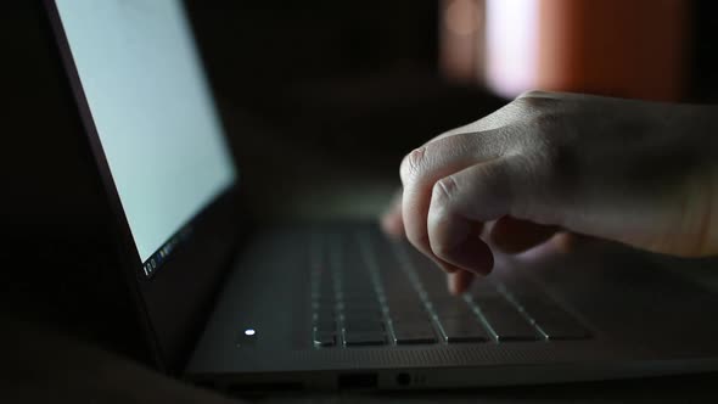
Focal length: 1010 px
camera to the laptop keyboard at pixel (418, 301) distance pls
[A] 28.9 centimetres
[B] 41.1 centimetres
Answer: B
